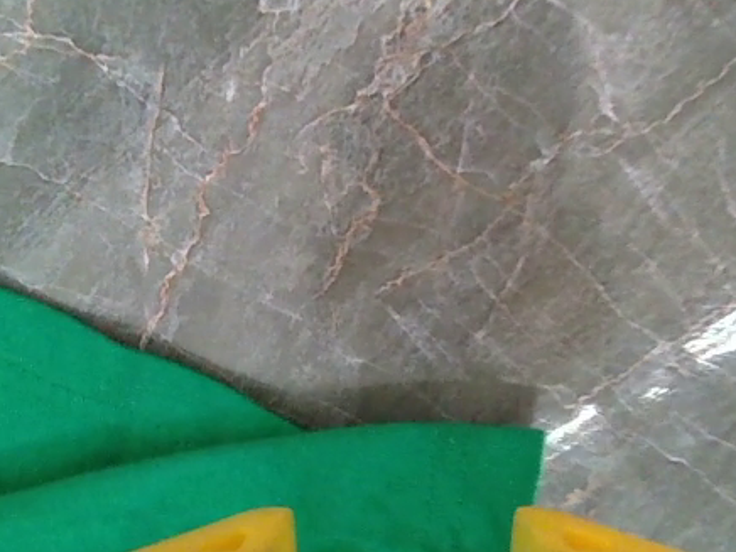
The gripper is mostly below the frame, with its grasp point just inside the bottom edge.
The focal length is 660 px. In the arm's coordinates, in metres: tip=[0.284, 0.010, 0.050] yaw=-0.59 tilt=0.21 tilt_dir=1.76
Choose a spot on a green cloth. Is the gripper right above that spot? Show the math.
Green cloth: at (29, 448)
Where the gripper would land: (428, 431)
Offset right in the picture ≈ -0.081 m
Offset up in the picture ≈ -0.008 m
Picture right, in the arm's axes = (cos(yaw), sin(yaw)) = (cos(-0.59), sin(-0.59)) = (0.831, -0.556)
Picture up, in the arm's axes = (-sin(yaw), cos(yaw)) = (0.556, 0.831)
Move = offset right × picture right + offset up × picture up = -0.081 × (0.831, -0.556) + (-0.008) × (0.556, 0.831) = (-0.072, 0.038) m
New position = tip + move = (0.284, 0.010) + (-0.072, 0.038) = (0.212, 0.048) m
Distance to move = √((-0.072)² + 0.038²) = 0.081 m
Lined up (within 0.02 m)? 0.081 ≥ 0.02, so no
